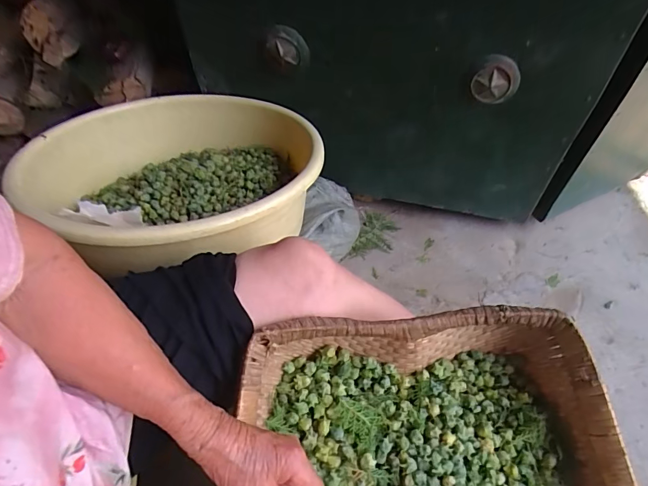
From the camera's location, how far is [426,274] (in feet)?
2.763

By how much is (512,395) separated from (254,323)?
318mm

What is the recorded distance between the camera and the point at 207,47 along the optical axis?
1019 millimetres

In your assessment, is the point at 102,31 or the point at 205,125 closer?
the point at 205,125

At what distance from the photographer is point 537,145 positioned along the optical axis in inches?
28.23

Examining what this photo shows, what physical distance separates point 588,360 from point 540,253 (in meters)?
0.523

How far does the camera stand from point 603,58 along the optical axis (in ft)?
1.876

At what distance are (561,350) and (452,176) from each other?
19.25 inches

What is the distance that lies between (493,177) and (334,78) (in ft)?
1.238

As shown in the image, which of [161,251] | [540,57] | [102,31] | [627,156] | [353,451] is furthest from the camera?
[102,31]

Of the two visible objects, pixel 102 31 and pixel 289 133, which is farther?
pixel 102 31

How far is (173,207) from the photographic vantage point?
2.137 ft

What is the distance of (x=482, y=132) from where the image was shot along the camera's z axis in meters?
0.747

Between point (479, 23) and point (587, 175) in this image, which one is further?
point (587, 175)

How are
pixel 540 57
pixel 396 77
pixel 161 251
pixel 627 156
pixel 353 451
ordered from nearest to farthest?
pixel 353 451 < pixel 161 251 < pixel 540 57 < pixel 396 77 < pixel 627 156

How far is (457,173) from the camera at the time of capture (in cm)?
84.1

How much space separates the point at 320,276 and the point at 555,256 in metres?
0.657

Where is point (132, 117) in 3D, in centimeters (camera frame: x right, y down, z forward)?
(-36.2, -23.8, 80.7)

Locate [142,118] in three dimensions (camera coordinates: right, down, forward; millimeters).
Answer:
(-348, -238, 817)

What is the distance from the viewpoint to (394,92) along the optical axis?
2.464 feet

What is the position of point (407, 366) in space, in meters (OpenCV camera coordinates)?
(0.103, 0.151, 0.477)

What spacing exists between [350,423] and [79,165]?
68.8 cm

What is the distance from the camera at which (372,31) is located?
651 mm
